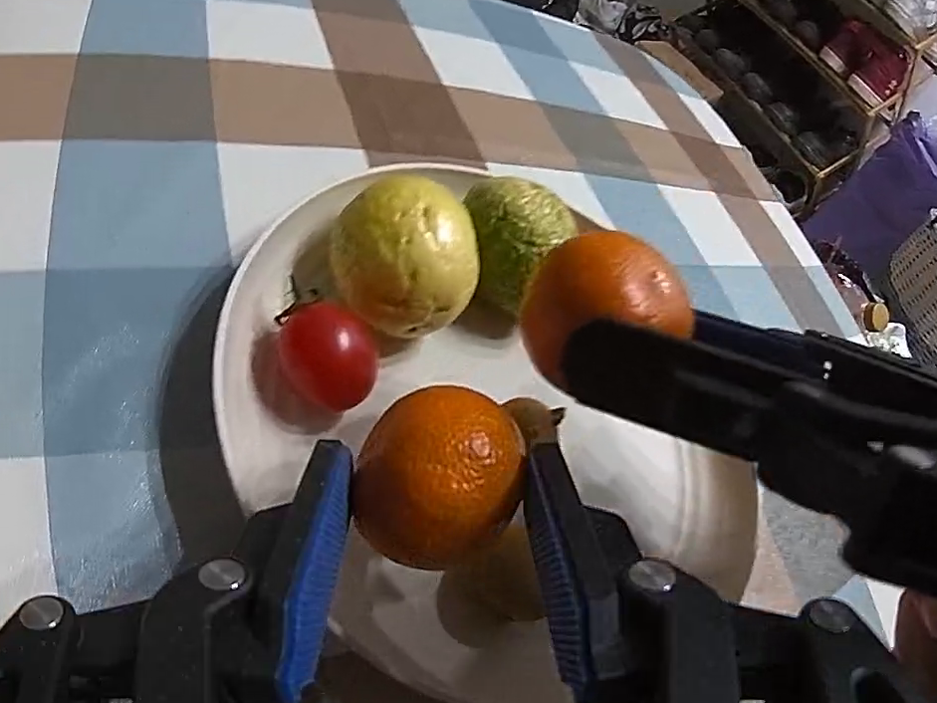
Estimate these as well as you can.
**To grab the shoe rack at [840, 4], should the gripper move toward the right or left side of the image?**
right

**Suppose the red tomato at [329, 354] stays put and the green guava at [515, 242] gets nudged toward it. Seen from the camera, does the green guava at [515, 242] slide left or right?**
left

**Suppose the orange at [439, 476] and the green guava at [515, 242] were aligned directly in front of the lens, one behind the other. Which would hide the other, the green guava at [515, 242] or the orange at [439, 476]?**
the orange

**Suppose the cream plate at [692, 501] and a cup placed at the exact middle of the image trade positions. Which way does the cream plate at [692, 501] travel, right or left?**
left

